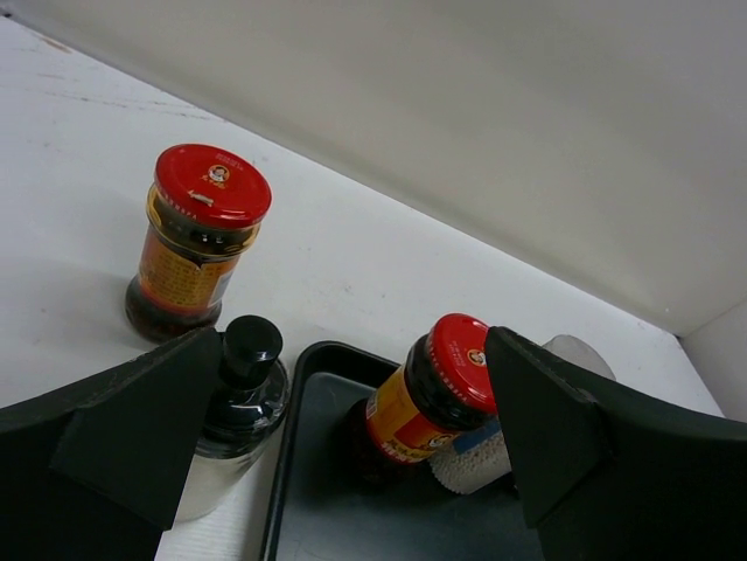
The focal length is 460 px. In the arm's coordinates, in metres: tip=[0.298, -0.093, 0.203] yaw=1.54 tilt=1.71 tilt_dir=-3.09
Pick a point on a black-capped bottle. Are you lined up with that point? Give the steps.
Black-capped bottle: pixel (239, 392)
Going straight down, the gripper lands at: (193, 532)
Offset right in the picture: about -0.017 m (measured in the arm's xy plane; from this camera angle, the point appears right of the landing spot)
Offset up in the picture: about 0.017 m
Picture right, in the arm's axes = (cos(yaw), sin(yaw)) = (cos(1.54), sin(1.54)) = (0.031, 1.000)
Picture up, in the arm's axes = (-sin(yaw), cos(yaw)) = (-1.000, 0.031)
Move = offset right * picture right + offset up * picture up = -0.017 * (0.031, 1.000) + 0.017 * (-1.000, 0.031) = (-0.018, -0.016) m
New position = tip + move = (0.298, -0.093) + (-0.018, -0.016) = (0.280, -0.109) m
Distance to move = sqrt((-0.018)^2 + (-0.016)^2) = 0.024 m
Lined up (within 0.02 m)? 0.024 >= 0.02, so no
